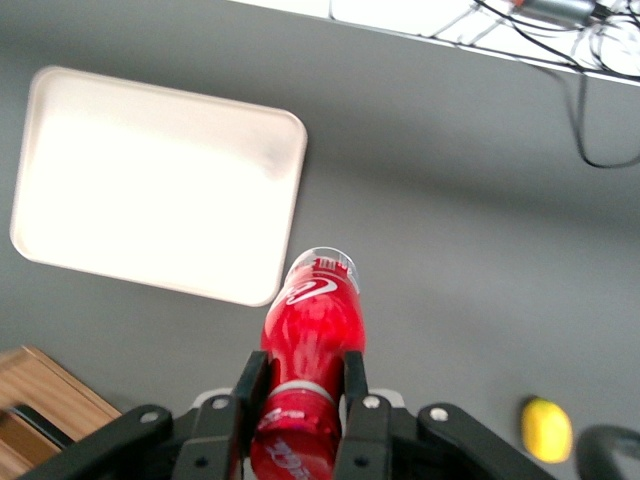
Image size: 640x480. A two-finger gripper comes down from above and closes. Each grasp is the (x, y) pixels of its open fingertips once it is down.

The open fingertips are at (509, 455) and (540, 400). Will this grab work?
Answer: No

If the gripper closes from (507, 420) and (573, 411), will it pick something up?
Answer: Yes

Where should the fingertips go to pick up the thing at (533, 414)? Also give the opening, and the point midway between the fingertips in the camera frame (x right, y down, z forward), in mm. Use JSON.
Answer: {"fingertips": [[515, 442], [564, 406]], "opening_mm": 83, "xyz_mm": [295, 254, 525]}

